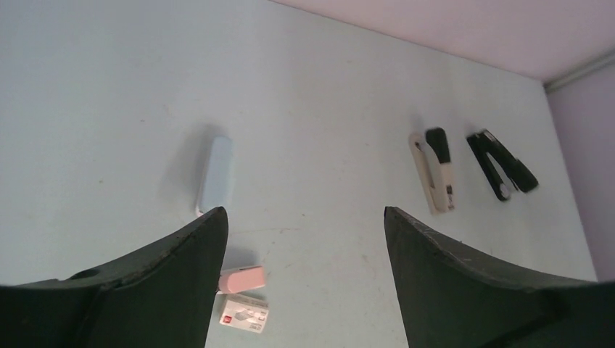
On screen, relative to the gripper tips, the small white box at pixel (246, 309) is lower.
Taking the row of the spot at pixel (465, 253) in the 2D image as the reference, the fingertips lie above it.
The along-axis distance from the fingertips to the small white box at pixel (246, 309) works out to 0.03 m.
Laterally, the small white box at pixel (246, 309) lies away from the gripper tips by 0.07 m left.
